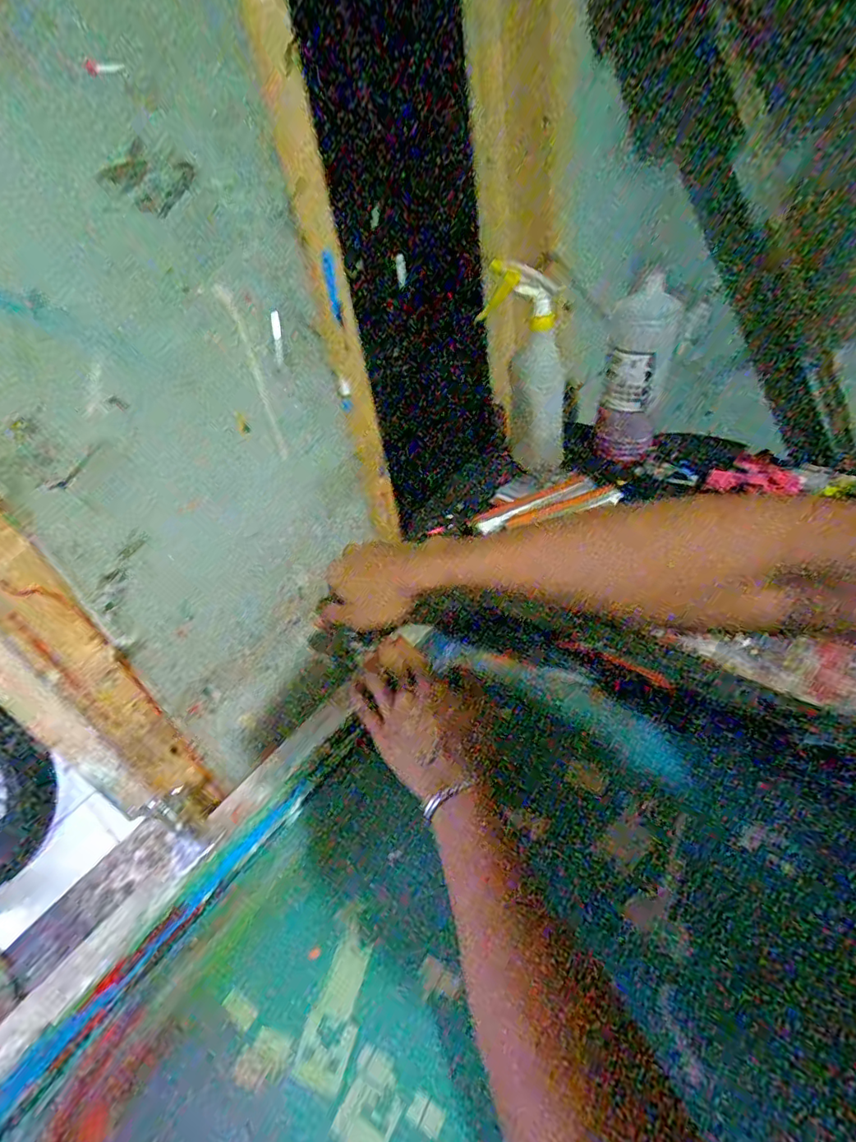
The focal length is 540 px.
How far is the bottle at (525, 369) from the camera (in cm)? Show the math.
Edges: (516, 262), (529, 474)
True size ≈ 28.0 cm
Apparent size = √((529 − 516)² + (474 − 262)²) = 212 px
Distance = focal length × true size ÷ apparent size = 540 × 28.0 ÷ 212 = 71.3 cm
